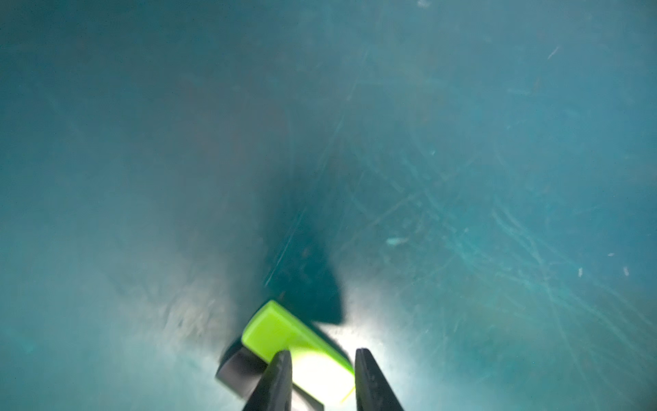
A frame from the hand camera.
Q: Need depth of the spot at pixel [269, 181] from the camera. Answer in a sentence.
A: The depth of the spot at pixel [269, 181] is 3.6 inches.
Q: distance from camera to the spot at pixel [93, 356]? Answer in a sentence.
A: Relative to the camera, the spot at pixel [93, 356] sits at a depth of 3.6 inches.
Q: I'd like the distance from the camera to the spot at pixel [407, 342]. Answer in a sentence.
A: From the viewpoint of this photo, the spot at pixel [407, 342] is 4.5 inches away.
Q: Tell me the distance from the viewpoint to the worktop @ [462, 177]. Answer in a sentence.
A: The worktop @ [462, 177] appears at a camera distance of 4.2 inches.
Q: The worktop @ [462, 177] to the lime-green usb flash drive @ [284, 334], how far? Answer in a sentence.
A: The estimated distance from the lime-green usb flash drive @ [284, 334] to the worktop @ [462, 177] is 4.0 inches.
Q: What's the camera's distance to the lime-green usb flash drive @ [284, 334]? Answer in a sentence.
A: The estimated depth of the lime-green usb flash drive @ [284, 334] from the camera is 3.8 inches.
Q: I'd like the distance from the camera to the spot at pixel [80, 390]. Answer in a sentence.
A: The distance between the lens and the spot at pixel [80, 390] is 3.6 inches.
